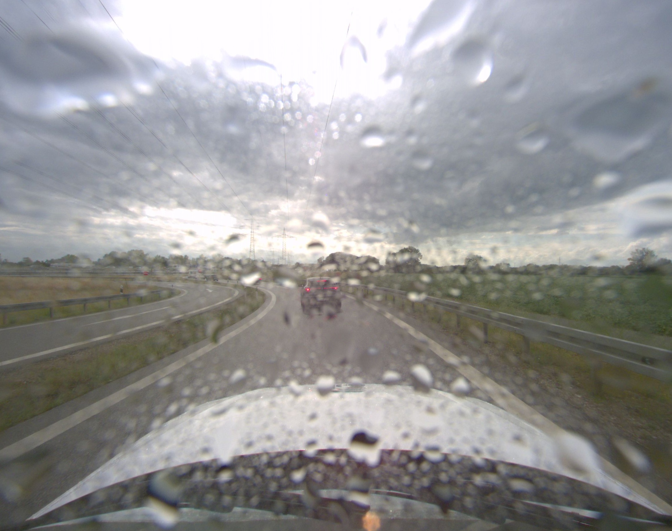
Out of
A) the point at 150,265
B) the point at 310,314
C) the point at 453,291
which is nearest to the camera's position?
the point at 310,314

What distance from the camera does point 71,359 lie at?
527 cm

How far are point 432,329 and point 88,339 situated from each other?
29.1 ft

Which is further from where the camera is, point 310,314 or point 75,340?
point 310,314

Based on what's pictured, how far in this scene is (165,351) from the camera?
20.3ft

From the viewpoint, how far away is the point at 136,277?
157 ft

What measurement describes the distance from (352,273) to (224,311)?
472 inches

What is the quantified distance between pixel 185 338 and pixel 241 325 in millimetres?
2281

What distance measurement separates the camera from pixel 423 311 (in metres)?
10.1

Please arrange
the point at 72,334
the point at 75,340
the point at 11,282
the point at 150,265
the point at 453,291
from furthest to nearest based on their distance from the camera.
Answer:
the point at 150,265 → the point at 11,282 → the point at 453,291 → the point at 72,334 → the point at 75,340

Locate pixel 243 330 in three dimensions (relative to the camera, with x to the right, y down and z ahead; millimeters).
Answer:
(-2771, 1947, 8568)

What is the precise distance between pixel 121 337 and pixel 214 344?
9.20ft

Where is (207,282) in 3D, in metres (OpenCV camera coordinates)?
(-25.00, 3.44, 55.90)

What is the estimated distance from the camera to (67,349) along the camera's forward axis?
6.22m

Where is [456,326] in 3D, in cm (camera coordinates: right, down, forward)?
(319, 160, 743)

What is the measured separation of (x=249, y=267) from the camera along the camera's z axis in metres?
20.6

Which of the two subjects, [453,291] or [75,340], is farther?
[453,291]

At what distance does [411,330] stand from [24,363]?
8.22 m

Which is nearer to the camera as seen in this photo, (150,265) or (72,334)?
(72,334)

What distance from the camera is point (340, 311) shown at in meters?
11.9

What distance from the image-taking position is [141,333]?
815 centimetres

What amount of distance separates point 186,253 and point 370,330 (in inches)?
2175

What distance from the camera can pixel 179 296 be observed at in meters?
26.7
